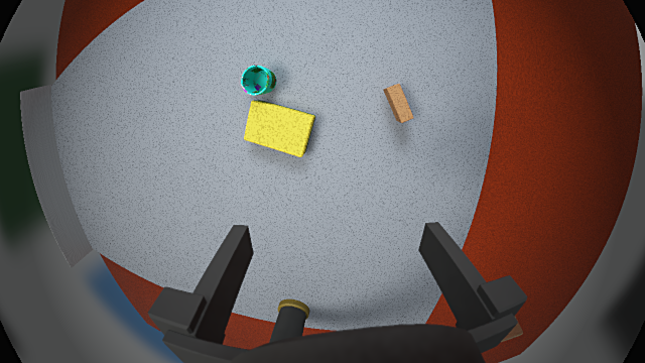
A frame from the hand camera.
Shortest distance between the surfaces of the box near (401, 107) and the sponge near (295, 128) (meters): 0.118m
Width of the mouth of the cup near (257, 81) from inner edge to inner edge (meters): 0.043m
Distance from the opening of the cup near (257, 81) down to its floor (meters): 0.038m
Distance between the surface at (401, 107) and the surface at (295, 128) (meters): 0.163m
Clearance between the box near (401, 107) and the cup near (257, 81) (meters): 0.172m
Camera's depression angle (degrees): 67°
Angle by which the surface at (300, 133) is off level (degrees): 1°
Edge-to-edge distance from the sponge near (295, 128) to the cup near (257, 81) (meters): 0.010m
